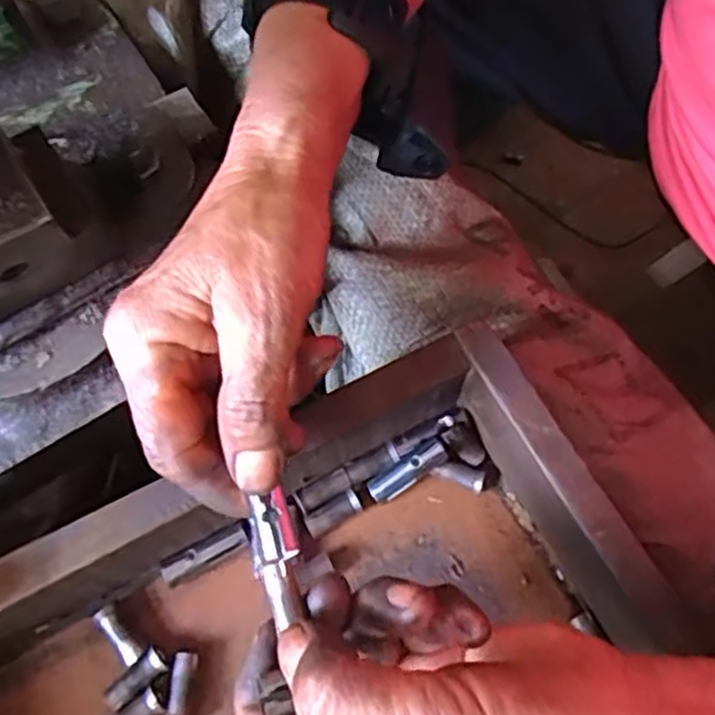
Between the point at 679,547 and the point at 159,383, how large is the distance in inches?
9.43

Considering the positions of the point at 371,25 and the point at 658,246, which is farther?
the point at 658,246

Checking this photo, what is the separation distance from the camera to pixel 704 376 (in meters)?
0.696

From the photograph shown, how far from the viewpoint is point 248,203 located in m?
0.238

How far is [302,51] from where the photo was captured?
25.7cm

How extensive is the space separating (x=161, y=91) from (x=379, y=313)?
158 millimetres

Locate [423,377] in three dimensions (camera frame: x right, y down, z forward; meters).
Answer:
(0.027, 0.007, 0.312)

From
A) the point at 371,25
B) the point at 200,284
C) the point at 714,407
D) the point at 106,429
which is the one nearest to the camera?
the point at 200,284

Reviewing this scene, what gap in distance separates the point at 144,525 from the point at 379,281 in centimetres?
14.9

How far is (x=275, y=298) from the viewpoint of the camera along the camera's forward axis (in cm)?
23.2

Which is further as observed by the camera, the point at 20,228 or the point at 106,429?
the point at 106,429

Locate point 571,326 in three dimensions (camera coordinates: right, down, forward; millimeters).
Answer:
(105, -17, 369)

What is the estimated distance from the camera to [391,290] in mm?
356

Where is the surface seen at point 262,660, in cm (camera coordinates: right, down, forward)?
(-2.9, 9.0, 24.1)

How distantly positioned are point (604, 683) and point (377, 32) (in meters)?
0.233

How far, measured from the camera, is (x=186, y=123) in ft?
1.114

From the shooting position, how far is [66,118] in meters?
0.354

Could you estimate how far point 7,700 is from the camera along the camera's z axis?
31.5cm

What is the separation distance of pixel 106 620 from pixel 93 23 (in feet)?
0.936

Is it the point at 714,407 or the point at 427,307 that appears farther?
the point at 714,407

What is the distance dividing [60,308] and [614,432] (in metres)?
0.252

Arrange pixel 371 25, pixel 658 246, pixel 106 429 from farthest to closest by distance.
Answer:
pixel 658 246 > pixel 106 429 > pixel 371 25

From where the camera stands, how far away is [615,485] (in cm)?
34.8
